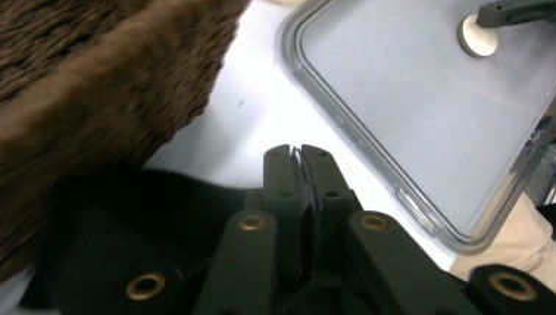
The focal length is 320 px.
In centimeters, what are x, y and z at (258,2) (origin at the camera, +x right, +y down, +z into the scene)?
(-1.3, -9.9, 20.0)

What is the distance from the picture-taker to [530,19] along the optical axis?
24.1 cm

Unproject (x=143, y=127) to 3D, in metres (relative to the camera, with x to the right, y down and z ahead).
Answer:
(-0.050, -0.011, 0.117)

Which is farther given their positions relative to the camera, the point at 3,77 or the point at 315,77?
the point at 315,77

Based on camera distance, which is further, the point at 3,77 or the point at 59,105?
the point at 3,77

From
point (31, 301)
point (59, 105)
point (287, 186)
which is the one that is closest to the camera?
point (59, 105)

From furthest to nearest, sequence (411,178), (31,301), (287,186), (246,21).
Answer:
(411,178) > (246,21) > (31,301) > (287,186)

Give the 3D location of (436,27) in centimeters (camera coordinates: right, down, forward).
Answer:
(12.2, -10.1, 24.9)

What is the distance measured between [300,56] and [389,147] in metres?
0.084

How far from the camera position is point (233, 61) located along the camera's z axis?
18.9 cm

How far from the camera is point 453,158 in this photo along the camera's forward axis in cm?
23.4

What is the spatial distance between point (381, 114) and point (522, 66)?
15.5cm

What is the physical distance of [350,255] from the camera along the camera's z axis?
0.246 feet

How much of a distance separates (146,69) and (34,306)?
139 mm

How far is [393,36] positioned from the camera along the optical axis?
0.233m

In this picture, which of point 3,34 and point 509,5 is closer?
point 3,34

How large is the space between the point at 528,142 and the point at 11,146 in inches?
12.75

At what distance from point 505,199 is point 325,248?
22.0 cm

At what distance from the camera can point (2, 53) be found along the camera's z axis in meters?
0.146

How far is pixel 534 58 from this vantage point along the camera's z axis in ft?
0.923

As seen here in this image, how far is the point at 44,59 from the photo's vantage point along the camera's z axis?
152 millimetres

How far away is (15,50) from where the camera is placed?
148 millimetres

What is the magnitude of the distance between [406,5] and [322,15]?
2.95 inches
